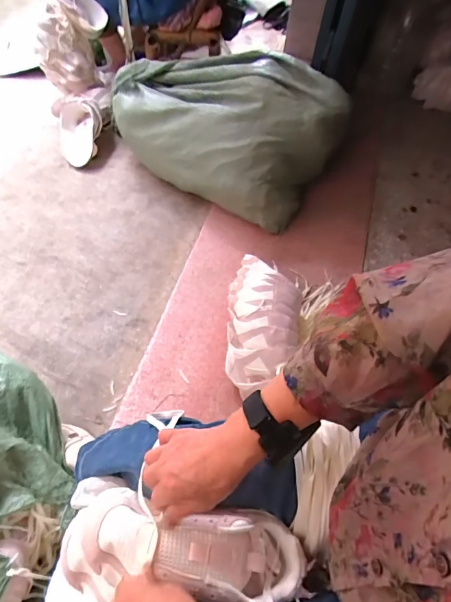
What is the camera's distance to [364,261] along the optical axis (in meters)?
1.201

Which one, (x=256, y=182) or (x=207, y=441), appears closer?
(x=207, y=441)

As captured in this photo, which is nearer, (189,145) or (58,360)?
(58,360)

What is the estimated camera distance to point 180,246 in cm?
119.3

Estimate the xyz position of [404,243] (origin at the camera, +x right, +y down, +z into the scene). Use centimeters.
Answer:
(57.7, -18.4, 125.5)

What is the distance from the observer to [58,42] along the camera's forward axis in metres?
1.350

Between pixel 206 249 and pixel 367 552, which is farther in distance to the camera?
pixel 206 249

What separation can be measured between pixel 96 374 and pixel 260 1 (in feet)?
7.828

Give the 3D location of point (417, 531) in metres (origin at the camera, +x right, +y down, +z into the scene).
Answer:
(0.142, 0.171, 0.290)

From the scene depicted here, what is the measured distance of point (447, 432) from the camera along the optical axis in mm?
272

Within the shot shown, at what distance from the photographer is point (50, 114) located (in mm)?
1546

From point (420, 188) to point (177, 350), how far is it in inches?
40.88

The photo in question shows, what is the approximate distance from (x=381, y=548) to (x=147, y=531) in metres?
0.228

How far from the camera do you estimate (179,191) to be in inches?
52.33

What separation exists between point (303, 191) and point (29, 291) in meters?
0.884

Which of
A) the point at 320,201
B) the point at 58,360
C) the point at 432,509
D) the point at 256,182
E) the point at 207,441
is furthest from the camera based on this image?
the point at 320,201

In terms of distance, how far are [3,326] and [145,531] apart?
2.789 ft

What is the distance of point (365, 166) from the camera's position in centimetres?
133.6

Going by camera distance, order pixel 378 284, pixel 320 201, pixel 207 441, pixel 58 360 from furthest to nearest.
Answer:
pixel 320 201, pixel 58 360, pixel 207 441, pixel 378 284

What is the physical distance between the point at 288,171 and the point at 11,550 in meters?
1.085

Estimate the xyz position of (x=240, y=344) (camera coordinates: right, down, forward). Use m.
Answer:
(0.036, 0.101, 0.905)

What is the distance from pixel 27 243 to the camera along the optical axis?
1.227 meters

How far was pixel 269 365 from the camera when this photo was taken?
844 millimetres
